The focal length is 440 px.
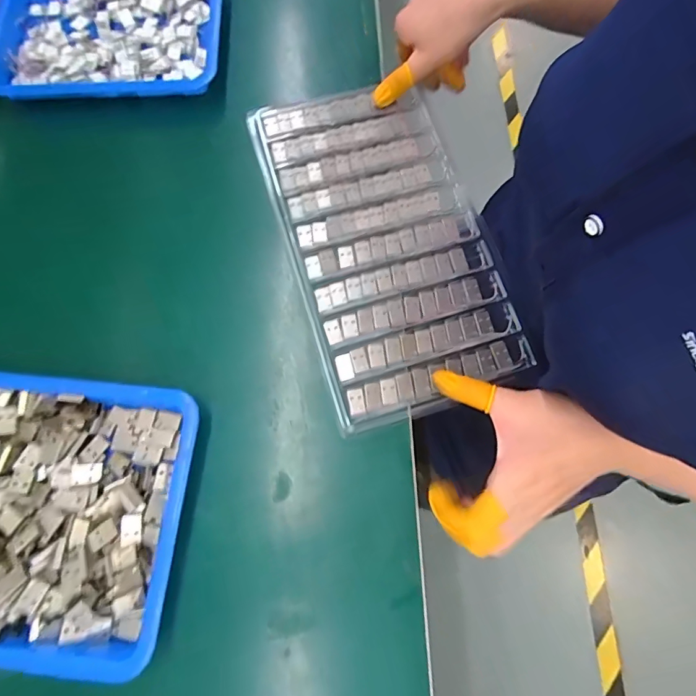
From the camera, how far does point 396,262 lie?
1.156ft

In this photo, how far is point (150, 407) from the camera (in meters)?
0.325

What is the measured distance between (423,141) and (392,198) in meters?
0.064

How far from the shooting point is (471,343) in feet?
1.110

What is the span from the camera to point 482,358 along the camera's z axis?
33.7 cm

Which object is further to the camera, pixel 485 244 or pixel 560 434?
pixel 485 244

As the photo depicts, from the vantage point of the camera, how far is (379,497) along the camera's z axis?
1.069 ft

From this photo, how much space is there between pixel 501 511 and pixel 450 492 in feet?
0.110

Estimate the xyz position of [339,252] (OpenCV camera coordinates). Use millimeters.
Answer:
(-6, -79, 353)

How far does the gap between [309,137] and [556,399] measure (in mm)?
290

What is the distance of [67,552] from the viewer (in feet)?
0.952

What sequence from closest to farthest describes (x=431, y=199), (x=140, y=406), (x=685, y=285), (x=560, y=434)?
1. (x=685, y=285)
2. (x=560, y=434)
3. (x=140, y=406)
4. (x=431, y=199)

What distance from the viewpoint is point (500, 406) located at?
1.006 feet

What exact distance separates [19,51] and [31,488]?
1.319 feet

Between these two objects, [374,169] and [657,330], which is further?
[374,169]

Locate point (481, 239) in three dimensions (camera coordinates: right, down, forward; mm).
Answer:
(110, -90, 356)

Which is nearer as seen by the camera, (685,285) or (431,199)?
(685,285)

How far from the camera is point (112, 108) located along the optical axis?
1.316ft

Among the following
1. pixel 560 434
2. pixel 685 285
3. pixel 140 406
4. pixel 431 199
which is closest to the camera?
pixel 685 285

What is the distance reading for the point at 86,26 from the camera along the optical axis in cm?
41.0

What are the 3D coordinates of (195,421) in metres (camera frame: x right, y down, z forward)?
(-0.106, 0.050, 0.312)

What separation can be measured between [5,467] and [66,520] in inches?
2.26

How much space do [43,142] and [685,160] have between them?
500 mm
